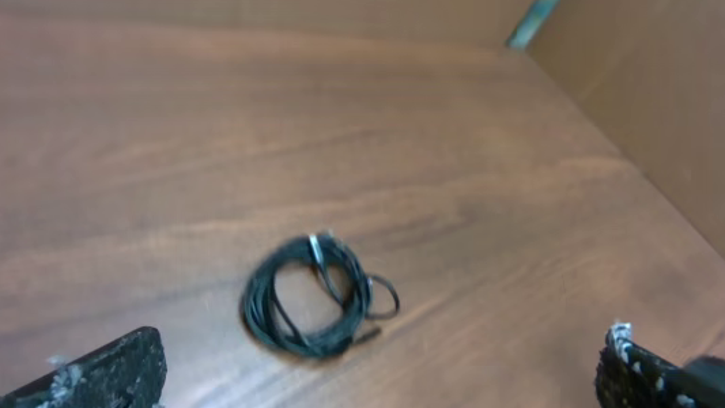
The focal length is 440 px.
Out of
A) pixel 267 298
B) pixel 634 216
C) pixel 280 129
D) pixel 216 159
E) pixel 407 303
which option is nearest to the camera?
pixel 267 298

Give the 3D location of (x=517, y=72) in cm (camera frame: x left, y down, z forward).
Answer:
(-36.4, -30.8, 101.2)

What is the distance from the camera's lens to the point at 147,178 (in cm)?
49.8

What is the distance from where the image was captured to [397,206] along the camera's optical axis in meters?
0.602

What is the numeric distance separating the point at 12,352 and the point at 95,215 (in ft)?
0.458

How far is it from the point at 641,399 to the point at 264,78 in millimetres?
669

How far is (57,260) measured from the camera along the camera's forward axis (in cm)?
41.3

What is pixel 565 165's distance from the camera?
82.3 centimetres

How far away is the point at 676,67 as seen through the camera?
0.834 meters

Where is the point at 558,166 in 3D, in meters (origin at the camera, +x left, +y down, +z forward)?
(-0.370, -0.071, 0.812)

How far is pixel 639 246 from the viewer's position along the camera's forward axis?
740 mm

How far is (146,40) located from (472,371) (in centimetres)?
61.9

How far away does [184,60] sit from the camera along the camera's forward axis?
25.20 inches

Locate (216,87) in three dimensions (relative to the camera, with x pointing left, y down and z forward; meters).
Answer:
(0.203, -0.163, 0.626)

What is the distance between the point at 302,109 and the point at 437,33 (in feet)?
1.477

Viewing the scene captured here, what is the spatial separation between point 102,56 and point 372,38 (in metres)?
0.473

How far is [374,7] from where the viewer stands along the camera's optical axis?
829 millimetres

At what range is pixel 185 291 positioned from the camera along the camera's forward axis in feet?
1.424

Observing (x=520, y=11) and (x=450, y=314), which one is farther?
(x=520, y=11)

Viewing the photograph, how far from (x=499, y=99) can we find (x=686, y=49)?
0.365 meters

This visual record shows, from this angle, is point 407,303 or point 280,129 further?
point 280,129

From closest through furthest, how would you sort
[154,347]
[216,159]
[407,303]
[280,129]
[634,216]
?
[154,347] < [407,303] < [216,159] < [280,129] < [634,216]

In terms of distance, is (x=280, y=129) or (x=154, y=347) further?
(x=280, y=129)
